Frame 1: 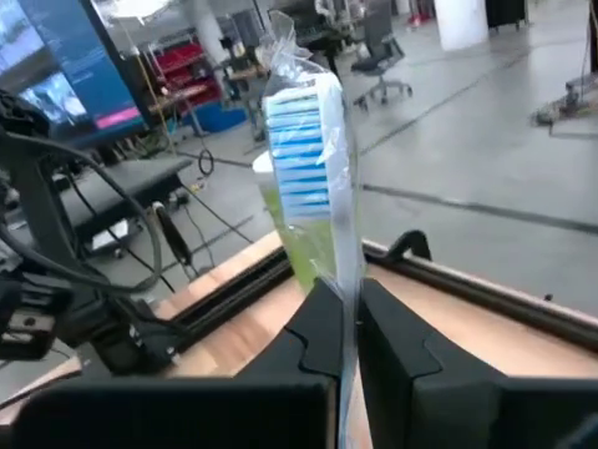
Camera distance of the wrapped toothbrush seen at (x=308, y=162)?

0.10 metres from the camera.

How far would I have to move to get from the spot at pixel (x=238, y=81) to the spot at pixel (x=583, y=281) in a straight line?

approx 5.38 metres

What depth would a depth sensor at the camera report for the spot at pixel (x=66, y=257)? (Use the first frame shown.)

Estimated at 0.51 metres.

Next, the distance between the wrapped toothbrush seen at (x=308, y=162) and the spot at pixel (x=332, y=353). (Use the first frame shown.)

Around 0.05 metres, point to point.

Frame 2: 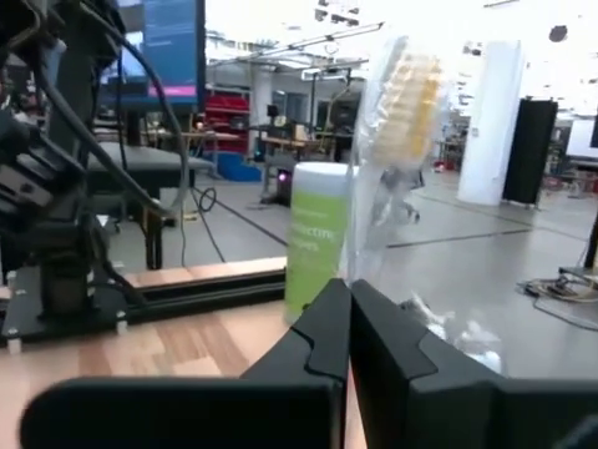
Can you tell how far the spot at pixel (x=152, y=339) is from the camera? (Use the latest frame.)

Approximately 0.48 metres.

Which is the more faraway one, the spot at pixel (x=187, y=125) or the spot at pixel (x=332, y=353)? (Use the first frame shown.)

the spot at pixel (x=187, y=125)

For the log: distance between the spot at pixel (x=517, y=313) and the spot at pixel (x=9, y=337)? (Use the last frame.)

My estimate is 3.05 metres.

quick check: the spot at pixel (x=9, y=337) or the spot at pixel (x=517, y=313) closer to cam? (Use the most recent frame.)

The spot at pixel (x=9, y=337) is closest.

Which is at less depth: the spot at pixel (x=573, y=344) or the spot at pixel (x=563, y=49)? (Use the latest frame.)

Going with the spot at pixel (x=573, y=344).

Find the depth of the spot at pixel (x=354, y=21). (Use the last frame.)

Close to 5.97 metres.

